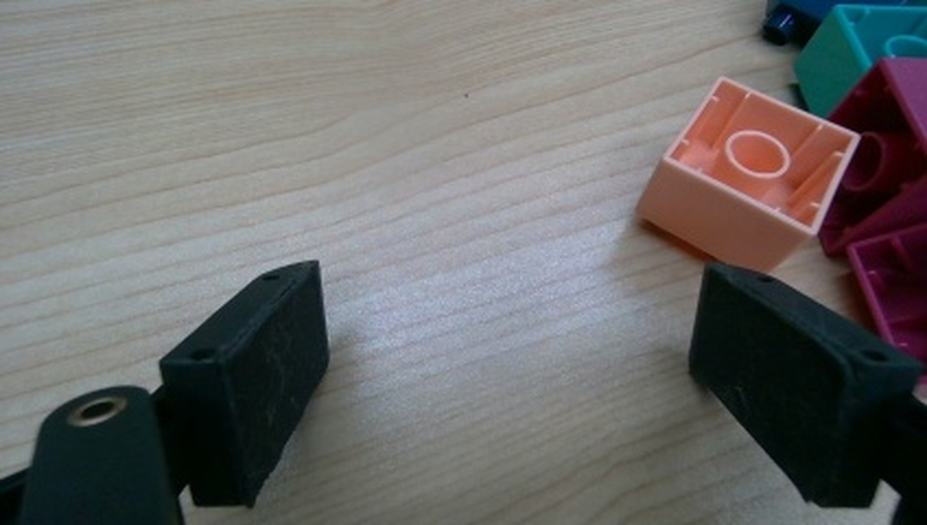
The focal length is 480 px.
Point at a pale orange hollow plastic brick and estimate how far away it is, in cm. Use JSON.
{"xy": [742, 187], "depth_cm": 9.9}
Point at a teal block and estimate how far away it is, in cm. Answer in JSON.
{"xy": [864, 33], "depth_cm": 12.5}
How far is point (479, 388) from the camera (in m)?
0.100
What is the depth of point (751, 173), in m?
0.097
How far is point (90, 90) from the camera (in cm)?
14.1
